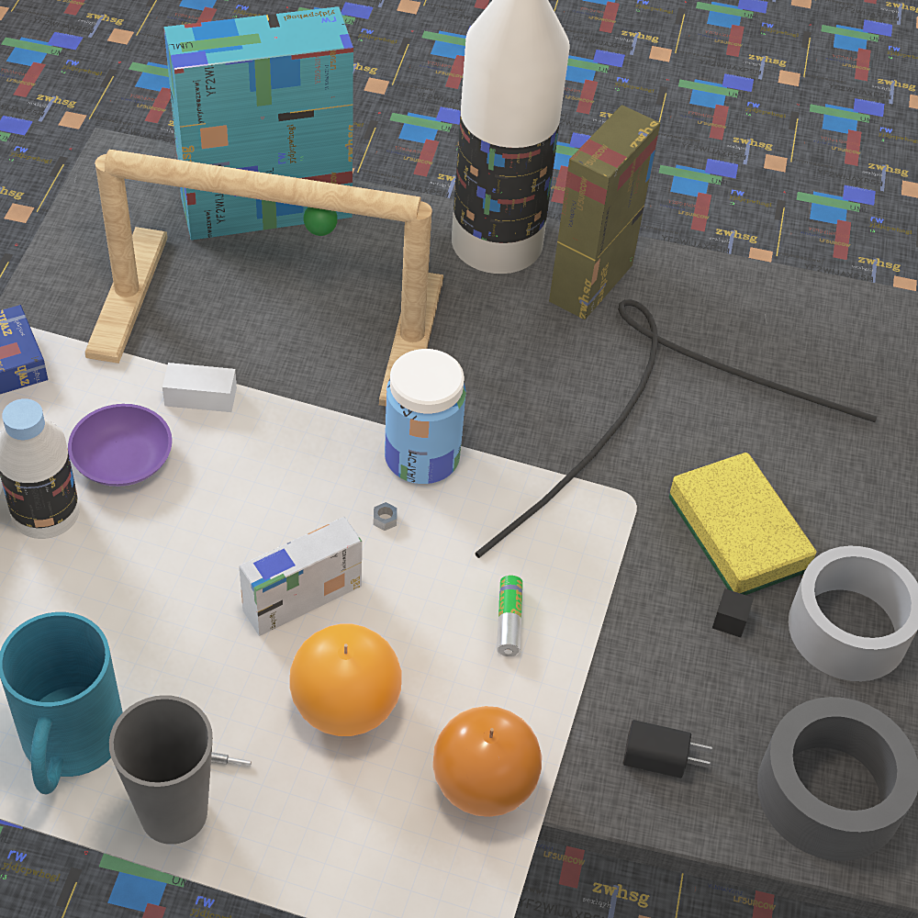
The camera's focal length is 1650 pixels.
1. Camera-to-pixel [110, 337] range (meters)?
1.46 metres
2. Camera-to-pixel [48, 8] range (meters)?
2.71 metres
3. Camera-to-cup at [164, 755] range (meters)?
1.18 metres
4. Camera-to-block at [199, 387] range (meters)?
1.41 metres
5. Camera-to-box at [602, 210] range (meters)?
1.42 metres
